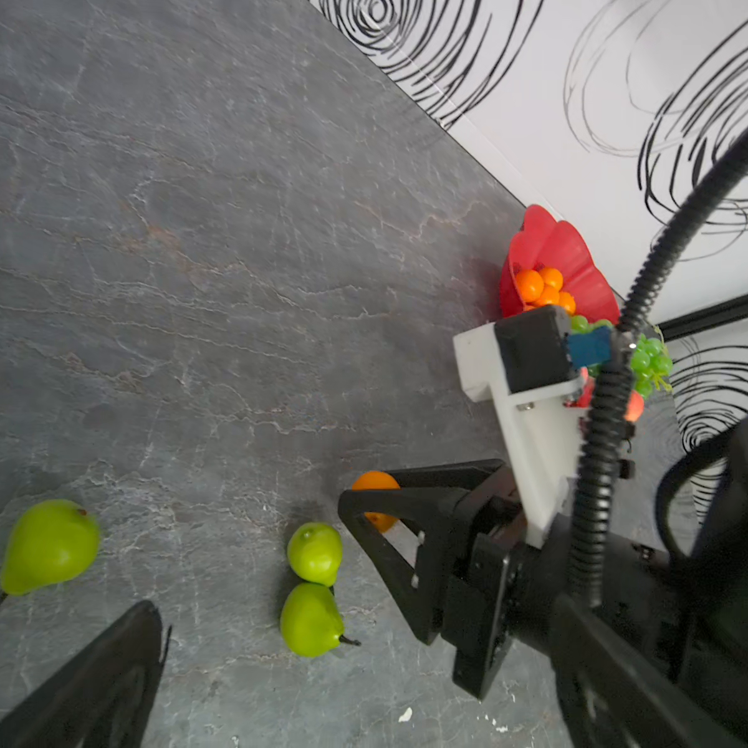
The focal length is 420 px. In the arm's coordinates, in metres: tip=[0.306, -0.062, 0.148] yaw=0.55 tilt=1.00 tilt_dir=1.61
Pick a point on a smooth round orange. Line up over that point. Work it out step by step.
Smooth round orange: at (534, 284)
Spot straight below the gripper: (172, 583)
Gap right in the picture ≈ 0.331 m
Gap up in the picture ≈ 0.265 m
Picture right, in the arm's axes = (cos(yaw), sin(yaw)) = (cos(0.55), sin(0.55)) = (0.853, 0.523)
Picture up, in the arm's axes = (-sin(yaw), cos(yaw)) = (-0.523, 0.853)
Move = gap right · picture right + gap up · picture up = 0.331 · (0.853, 0.523) + 0.265 · (-0.523, 0.853) = (0.144, 0.399) m
Goal = tip + move = (0.306, -0.062) + (0.144, 0.399) = (0.450, 0.337) m
Distance to move = √(0.144² + 0.399²) = 0.424 m
Lined up before moving (within 0.02 m)? 0.424 ≥ 0.02, so no
